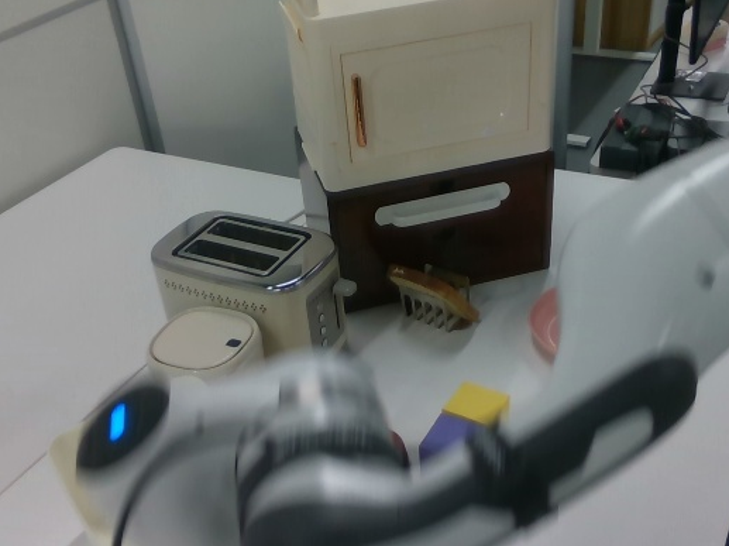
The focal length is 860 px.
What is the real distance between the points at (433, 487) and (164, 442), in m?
0.15
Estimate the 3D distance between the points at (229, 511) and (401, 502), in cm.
12.8
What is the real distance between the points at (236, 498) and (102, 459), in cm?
8.3
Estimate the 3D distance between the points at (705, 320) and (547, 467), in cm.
11.4
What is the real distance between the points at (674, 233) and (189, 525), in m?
0.31
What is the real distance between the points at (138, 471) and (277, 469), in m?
0.07
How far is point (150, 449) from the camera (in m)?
0.46
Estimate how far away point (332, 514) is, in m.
0.42
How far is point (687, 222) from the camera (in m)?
0.45
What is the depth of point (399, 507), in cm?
41.9
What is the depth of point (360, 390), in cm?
50.3
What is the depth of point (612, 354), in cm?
43.0
